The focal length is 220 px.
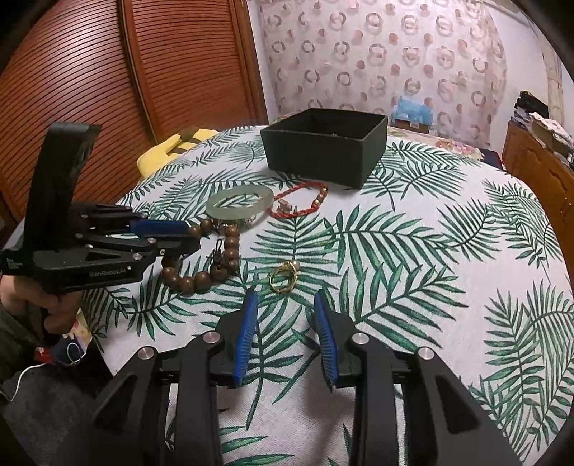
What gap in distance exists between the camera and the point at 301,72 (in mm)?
1691

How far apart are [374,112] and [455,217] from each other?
6.637 ft

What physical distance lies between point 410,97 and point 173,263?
2.16m

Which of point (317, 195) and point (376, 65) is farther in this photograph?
point (376, 65)

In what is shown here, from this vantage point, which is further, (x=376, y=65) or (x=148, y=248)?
(x=376, y=65)

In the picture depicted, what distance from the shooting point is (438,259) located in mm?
147

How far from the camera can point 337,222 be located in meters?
0.19

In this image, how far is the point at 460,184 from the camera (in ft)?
0.69

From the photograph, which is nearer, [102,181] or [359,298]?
[359,298]

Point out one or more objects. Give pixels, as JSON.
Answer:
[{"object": "wooden louvred door", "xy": [126, 71]}, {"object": "gold ring", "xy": [283, 277]}]

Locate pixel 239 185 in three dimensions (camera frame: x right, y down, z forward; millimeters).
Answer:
(-57, -70, 266)

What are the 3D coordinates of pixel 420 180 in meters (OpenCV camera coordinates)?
(0.164, -0.075, 0.225)

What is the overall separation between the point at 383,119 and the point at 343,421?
11.90 inches

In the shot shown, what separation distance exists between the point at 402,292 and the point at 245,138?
402 millimetres

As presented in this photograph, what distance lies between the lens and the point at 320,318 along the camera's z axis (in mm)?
99

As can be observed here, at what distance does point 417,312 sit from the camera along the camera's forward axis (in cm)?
12.3

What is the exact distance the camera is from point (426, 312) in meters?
0.12

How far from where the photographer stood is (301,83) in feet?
5.83
